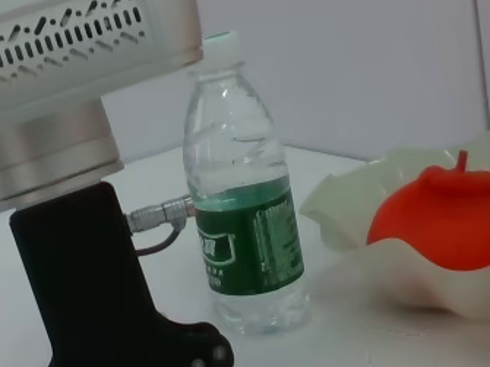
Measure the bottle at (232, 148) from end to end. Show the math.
Real size ≈ 17.4 cm
Edges: (210, 39), (269, 331)
Size in pixels = √((269 - 210)² + (331 - 39)²) = 298 px
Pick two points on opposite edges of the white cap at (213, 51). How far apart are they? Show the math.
Real size ≈ 1.9 cm
Edges: (210, 37), (218, 71)
Size in pixels = √((218 - 210)² + (71 - 37)²) = 35 px
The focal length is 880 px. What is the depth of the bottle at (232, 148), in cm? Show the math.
Distance = focal length · real size / size in pixels = 880 · 17.4 / 298 = 51.4 cm
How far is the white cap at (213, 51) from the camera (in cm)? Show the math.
Distance = focal length · real size / size in pixels = 880 · 1.9 / 35 = 47.8 cm
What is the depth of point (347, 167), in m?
0.817
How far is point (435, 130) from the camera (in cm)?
73.6
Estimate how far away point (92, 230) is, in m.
0.332
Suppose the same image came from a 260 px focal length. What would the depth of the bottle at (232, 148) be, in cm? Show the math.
Distance = focal length · real size / size in pixels = 260 · 17.4 / 298 = 15.2 cm
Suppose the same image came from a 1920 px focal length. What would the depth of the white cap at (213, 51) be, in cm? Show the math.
Distance = focal length · real size / size in pixels = 1920 · 1.9 / 35 = 104.2 cm
